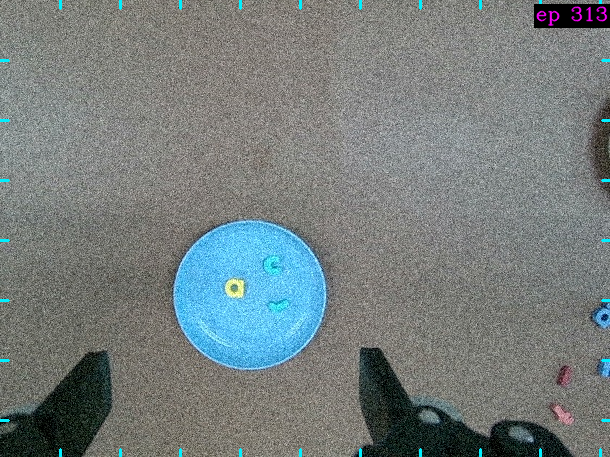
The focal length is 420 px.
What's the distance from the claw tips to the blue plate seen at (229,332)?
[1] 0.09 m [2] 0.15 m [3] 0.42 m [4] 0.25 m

3

